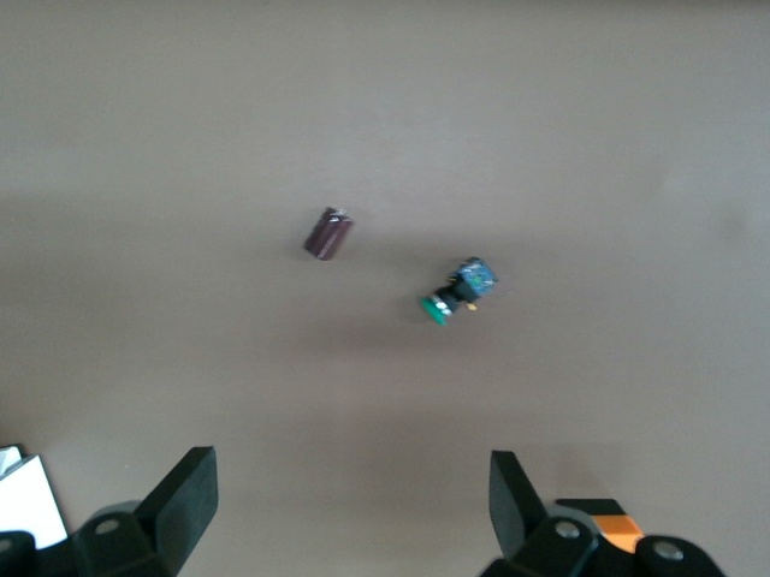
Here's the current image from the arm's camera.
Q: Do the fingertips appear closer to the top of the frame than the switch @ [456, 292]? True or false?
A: false
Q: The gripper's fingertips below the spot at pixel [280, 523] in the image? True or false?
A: false
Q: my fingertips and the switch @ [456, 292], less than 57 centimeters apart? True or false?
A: true
